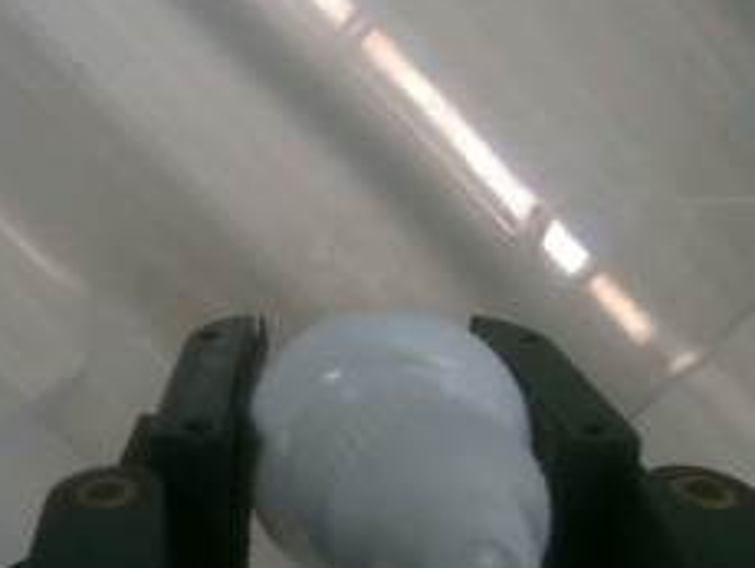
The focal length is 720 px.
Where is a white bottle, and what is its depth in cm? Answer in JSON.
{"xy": [395, 474], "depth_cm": 6.5}
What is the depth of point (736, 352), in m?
0.151
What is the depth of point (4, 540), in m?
0.164
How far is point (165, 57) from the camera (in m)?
0.143
